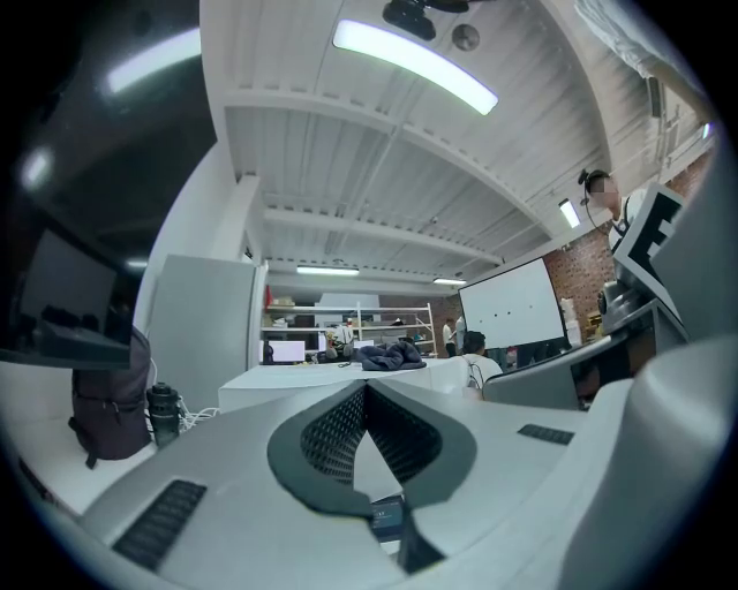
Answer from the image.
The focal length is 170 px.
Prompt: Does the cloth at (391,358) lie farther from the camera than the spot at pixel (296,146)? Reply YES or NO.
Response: NO

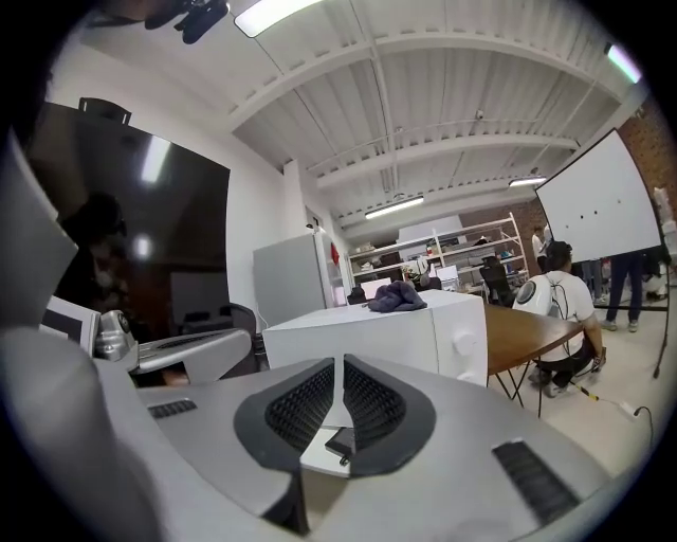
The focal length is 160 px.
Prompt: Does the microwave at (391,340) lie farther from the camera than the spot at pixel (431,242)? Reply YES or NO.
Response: NO

